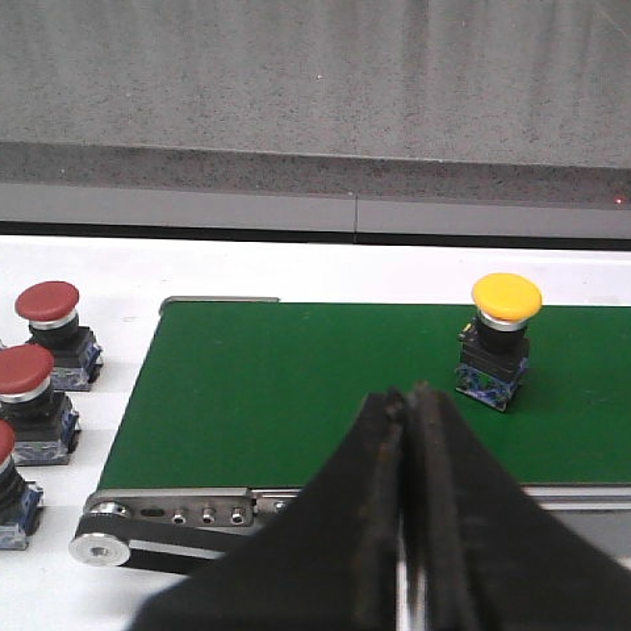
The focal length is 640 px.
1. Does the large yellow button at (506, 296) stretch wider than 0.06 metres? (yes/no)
no
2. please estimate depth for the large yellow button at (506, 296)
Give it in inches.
13.6
